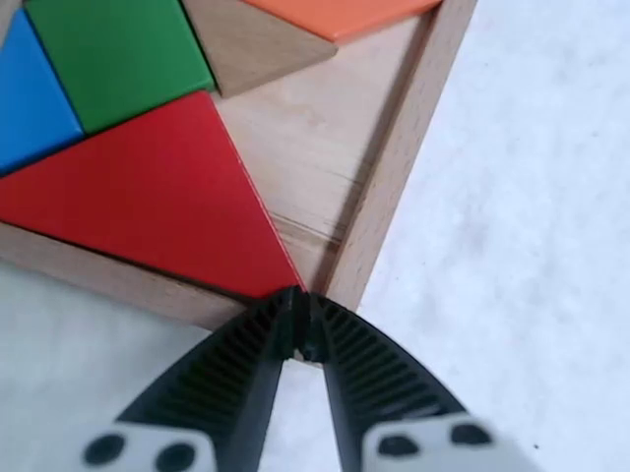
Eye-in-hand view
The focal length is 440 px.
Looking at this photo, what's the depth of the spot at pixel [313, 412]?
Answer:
13.9 cm
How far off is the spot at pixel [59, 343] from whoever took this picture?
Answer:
12.7 cm
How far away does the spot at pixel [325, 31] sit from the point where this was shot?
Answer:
12.9 cm
